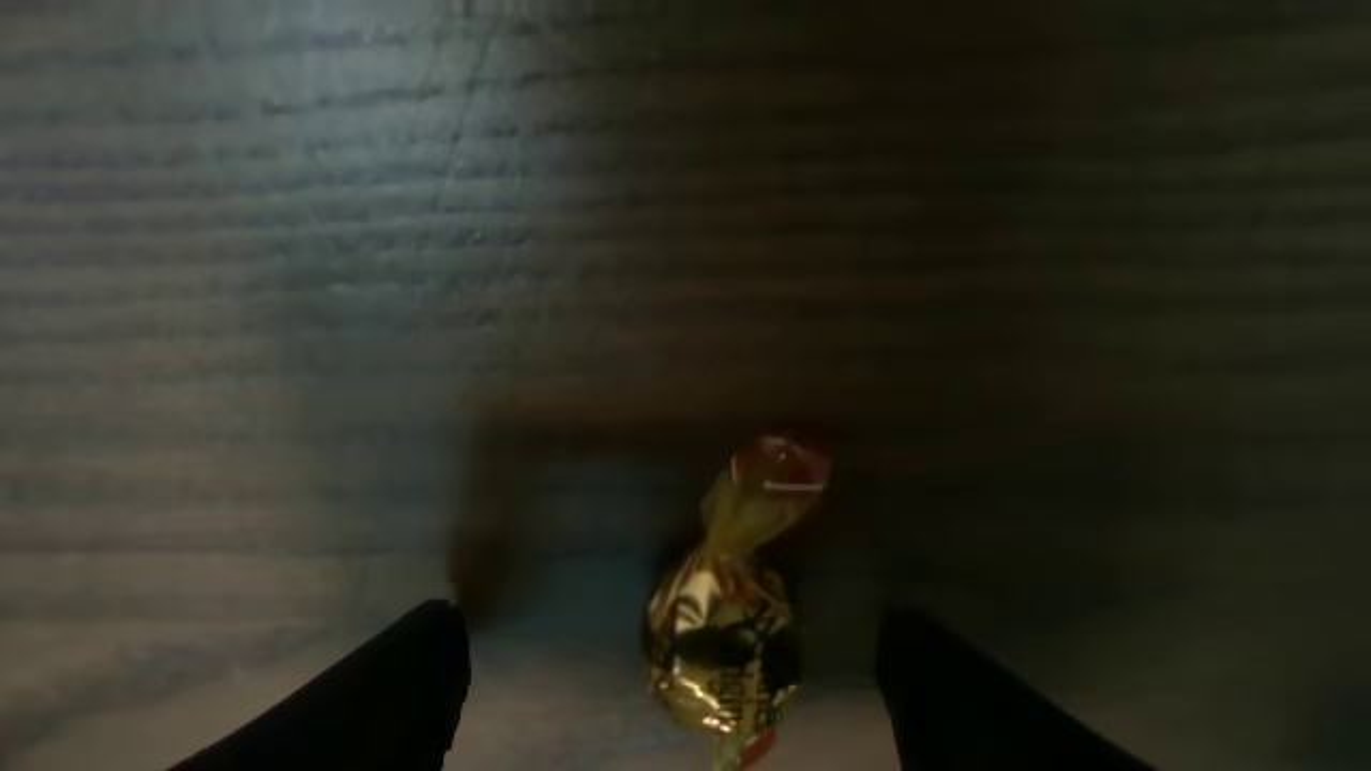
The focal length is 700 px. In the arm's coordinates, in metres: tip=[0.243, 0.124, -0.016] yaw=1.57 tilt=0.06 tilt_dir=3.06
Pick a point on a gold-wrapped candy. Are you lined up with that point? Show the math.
Gold-wrapped candy: pixel (731, 622)
Spot straight below the gripper: (684, 607)
Error right in the picture ~ 0.006 m
Error up in the picture ~ 0.007 m (measured parallel to the ground, though from here the point appears below the landing spot)
Picture right, in the arm's axes = (cos(yaw), sin(yaw)) = (cos(1.57), sin(1.57)) = (0.001, 1.000)
Picture up, in the arm's axes = (-sin(yaw), cos(yaw)) = (-1.000, 0.001)
Move = error right * picture right + error up * picture up = 0.006 * (0.001, 1.000) + 0.007 * (-1.000, 0.001) = (-0.007, 0.006) m
Goal = tip + move = (0.243, 0.124) + (-0.007, 0.006) = (0.236, 0.130) m
Length of the move = sqrt((-0.007)**2 + 0.006**2) = 0.009 m
Lined up (within 0.02 m)? 0.009 < 0.02, so yes
